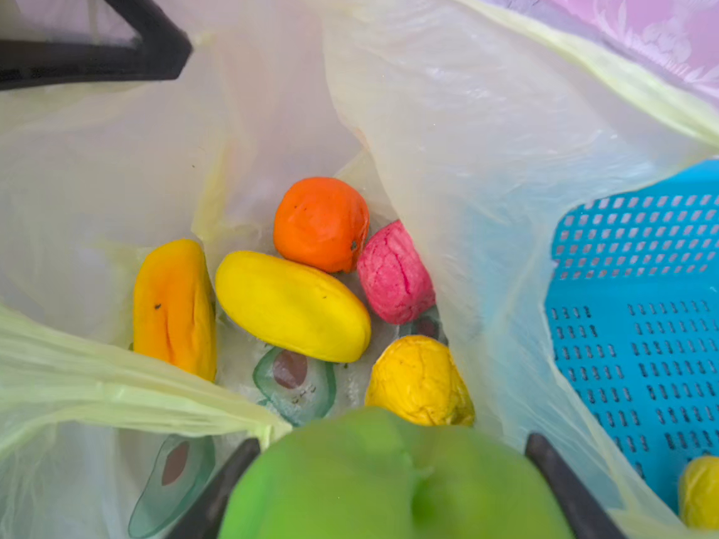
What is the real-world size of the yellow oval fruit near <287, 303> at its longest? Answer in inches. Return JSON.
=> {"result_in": 4.6}
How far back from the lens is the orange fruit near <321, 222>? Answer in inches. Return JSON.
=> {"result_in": 12.5}
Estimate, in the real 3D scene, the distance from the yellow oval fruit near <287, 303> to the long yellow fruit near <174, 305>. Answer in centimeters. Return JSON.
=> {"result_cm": 8.1}
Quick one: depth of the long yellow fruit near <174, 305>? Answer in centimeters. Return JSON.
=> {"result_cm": 29.9}
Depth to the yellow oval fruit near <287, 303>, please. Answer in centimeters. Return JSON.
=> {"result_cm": 29.5}
